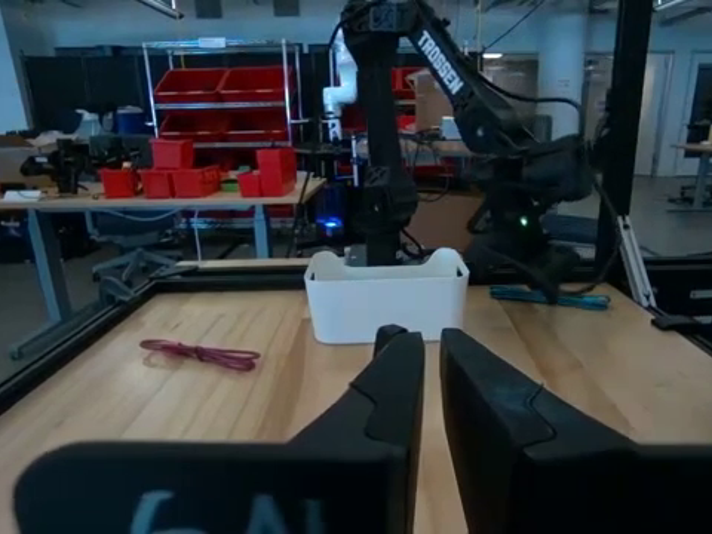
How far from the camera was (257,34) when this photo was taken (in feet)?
15.167

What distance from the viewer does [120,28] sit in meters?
4.613

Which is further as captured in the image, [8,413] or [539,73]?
[539,73]

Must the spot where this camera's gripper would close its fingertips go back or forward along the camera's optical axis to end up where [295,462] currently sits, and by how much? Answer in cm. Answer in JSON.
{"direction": "back", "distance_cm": 7.2}

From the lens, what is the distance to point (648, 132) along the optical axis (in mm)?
4818

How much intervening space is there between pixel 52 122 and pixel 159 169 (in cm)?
277.9

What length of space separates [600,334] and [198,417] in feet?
1.515

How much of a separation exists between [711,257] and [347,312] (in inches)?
26.14

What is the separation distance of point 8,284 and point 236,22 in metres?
2.949

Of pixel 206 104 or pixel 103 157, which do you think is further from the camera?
pixel 206 104

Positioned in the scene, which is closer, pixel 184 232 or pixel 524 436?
pixel 524 436

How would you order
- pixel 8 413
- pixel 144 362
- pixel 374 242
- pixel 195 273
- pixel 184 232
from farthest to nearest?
pixel 184 232 > pixel 195 273 > pixel 374 242 > pixel 144 362 > pixel 8 413

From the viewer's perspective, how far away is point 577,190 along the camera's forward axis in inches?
21.34

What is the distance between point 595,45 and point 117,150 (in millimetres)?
4265

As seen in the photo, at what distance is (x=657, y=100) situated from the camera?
471.2cm

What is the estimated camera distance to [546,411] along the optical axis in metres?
0.065

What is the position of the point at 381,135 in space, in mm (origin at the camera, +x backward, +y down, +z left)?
(-698, -190, -39)

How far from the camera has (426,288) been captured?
0.548 meters

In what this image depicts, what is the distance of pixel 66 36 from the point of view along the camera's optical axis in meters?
4.621

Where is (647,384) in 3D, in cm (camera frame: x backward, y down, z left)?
(-45.5, 11.8, -29.2)

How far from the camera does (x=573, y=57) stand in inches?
176.73

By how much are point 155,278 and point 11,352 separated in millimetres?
2315

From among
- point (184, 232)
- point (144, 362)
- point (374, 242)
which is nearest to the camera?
point (144, 362)

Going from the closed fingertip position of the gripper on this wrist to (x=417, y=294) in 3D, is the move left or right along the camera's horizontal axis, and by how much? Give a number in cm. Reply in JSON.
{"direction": "right", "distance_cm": 5.2}

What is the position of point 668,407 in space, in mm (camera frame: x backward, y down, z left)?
(-418, 130, -289)

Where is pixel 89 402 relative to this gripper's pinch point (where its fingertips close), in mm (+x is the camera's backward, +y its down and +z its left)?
(-375, 111, 276)

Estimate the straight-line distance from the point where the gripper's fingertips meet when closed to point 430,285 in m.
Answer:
0.444
